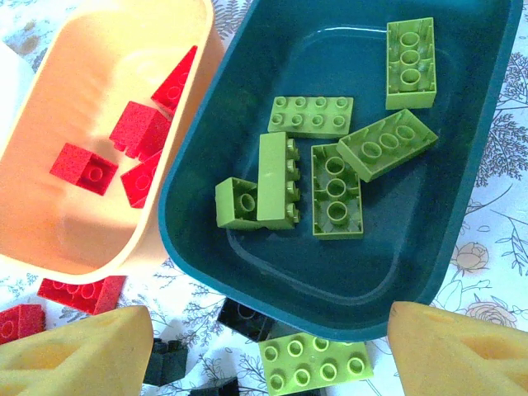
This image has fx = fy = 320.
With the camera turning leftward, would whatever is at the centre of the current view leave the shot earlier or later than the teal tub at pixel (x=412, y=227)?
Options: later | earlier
later

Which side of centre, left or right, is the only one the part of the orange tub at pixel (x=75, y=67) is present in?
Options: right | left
left

